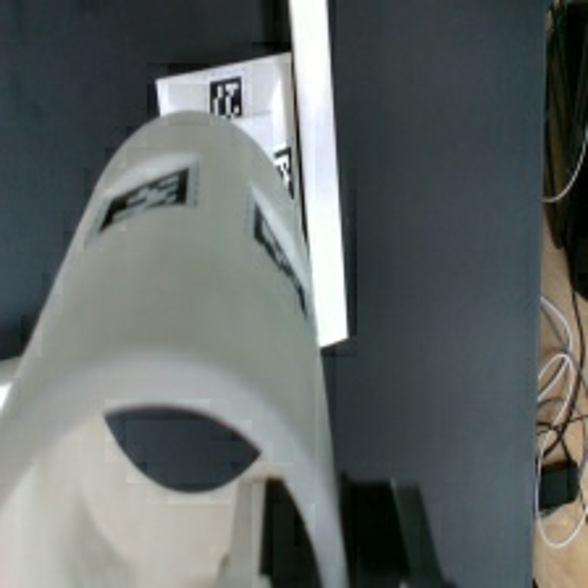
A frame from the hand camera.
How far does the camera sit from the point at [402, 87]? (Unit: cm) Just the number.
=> 28
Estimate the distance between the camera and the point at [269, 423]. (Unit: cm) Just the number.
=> 8
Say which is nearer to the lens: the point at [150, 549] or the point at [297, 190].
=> point at [150, 549]
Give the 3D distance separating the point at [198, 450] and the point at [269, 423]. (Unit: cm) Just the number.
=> 25
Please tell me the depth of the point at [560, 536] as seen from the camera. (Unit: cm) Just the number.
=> 146
